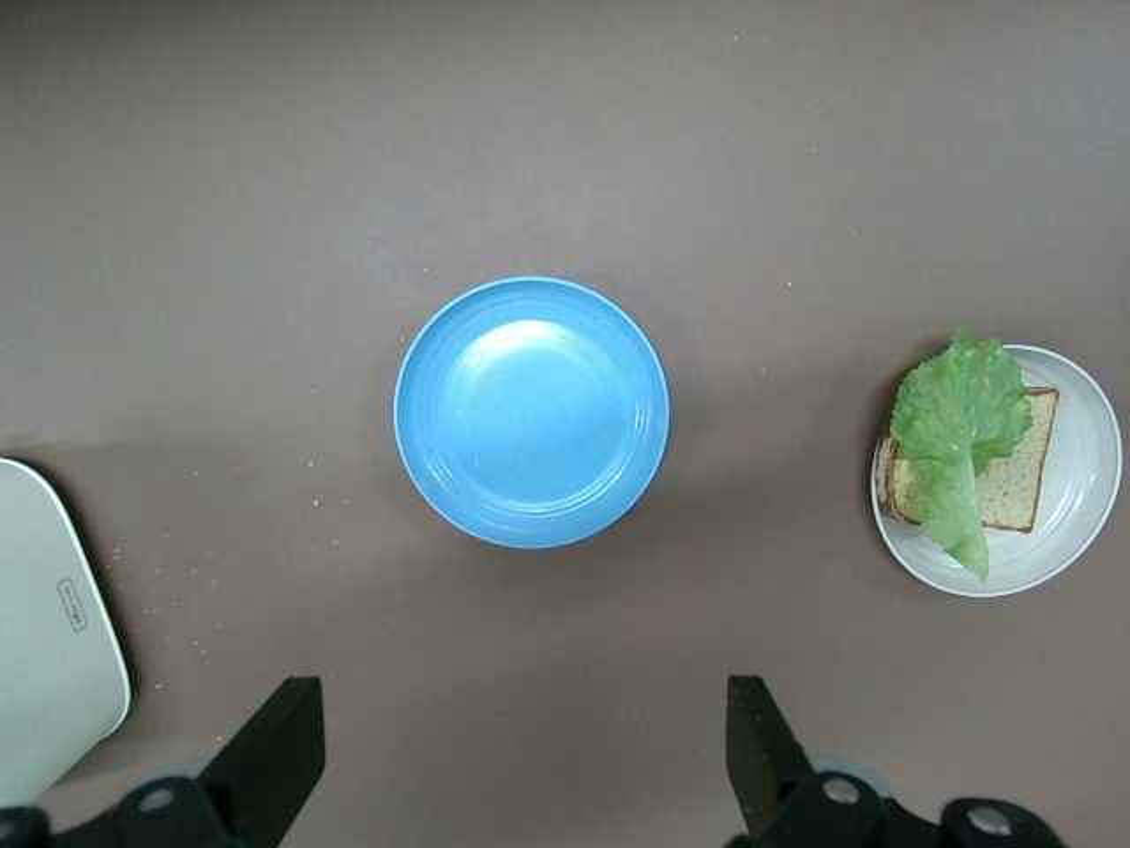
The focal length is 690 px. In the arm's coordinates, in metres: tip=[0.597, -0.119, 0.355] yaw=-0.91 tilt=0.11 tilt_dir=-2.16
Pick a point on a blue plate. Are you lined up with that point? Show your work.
Blue plate: pixel (534, 408)
Where the gripper would land: (540, 425)
Gap right in the image ≈ -0.005 m
Gap up in the image ≈ 0.013 m
Image right, in the arm's axes = (cos(yaw), sin(yaw)) = (cos(-0.91), sin(-0.91)) = (0.614, -0.790)
Image up, in the arm's axes = (-sin(yaw), cos(yaw)) = (0.790, 0.614)
Move = gap right × image right + gap up × image up = -0.005 × (0.614, -0.790) + 0.013 × (0.790, 0.614) = (0.007, 0.012) m
Goal = tip + move = (0.597, -0.119) + (0.007, 0.012) = (0.604, -0.107) m
Distance to move = √(0.007² + 0.012²) = 0.014 m
Lined up (within 0.02 m)? 0.014 < 0.02, so yes
